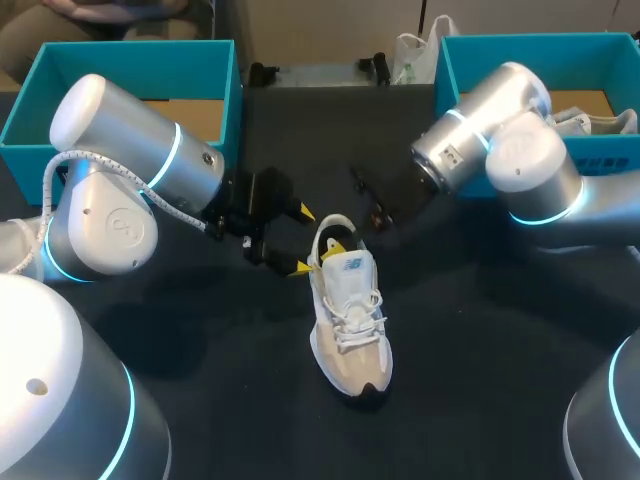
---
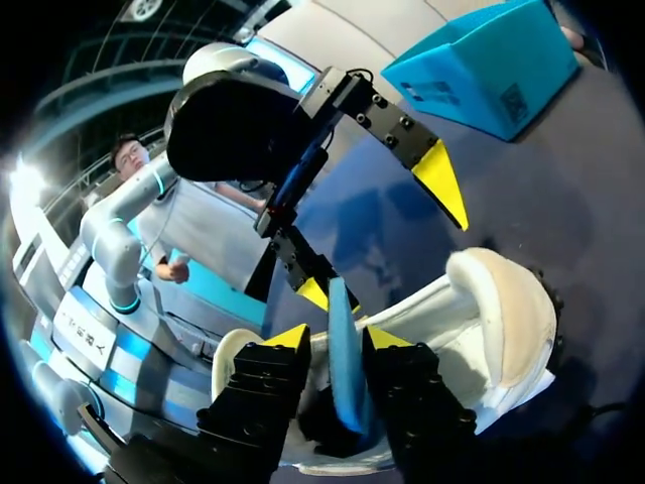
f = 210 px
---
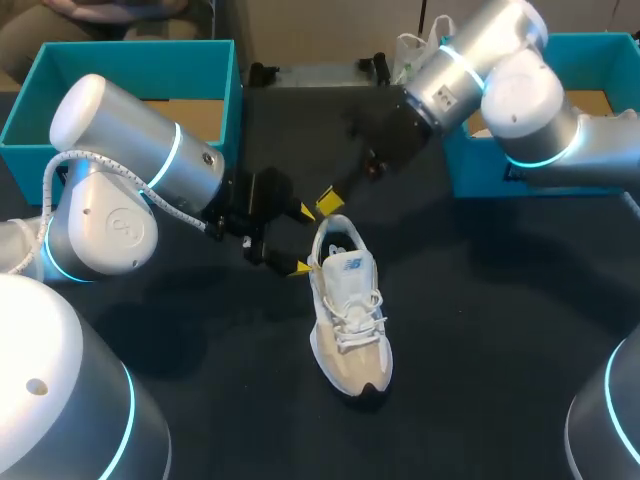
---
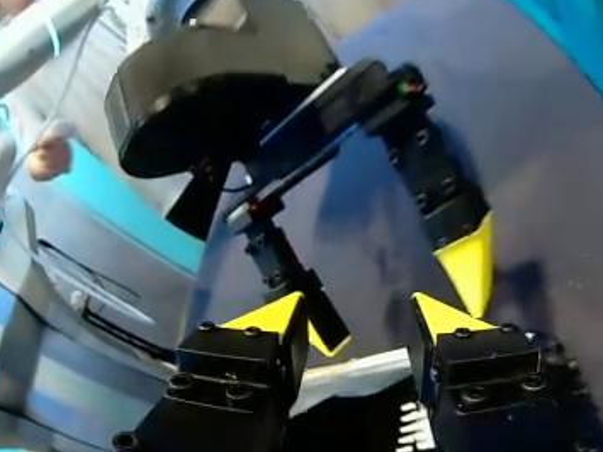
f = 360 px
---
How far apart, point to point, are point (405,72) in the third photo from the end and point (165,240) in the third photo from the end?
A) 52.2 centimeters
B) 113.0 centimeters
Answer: B)
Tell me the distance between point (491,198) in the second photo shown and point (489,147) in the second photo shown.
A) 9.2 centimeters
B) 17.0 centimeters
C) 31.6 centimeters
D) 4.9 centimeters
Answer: A)
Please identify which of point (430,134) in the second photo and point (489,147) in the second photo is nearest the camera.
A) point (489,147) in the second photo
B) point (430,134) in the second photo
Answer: B)
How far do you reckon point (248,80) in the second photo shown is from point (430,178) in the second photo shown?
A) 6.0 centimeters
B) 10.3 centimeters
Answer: B)
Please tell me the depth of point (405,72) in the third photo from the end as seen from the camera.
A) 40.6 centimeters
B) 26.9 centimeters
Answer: B)
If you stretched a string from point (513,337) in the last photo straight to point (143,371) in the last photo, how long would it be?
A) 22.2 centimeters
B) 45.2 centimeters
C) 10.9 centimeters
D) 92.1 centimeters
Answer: D)
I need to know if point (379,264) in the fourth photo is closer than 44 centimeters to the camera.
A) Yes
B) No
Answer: A)
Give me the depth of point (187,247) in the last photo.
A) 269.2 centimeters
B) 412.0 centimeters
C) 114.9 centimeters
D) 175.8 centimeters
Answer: A)
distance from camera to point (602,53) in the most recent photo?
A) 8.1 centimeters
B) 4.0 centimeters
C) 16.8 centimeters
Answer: C)
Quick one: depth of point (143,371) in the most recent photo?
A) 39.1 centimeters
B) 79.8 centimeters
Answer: B)
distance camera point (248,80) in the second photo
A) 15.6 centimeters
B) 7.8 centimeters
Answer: B)
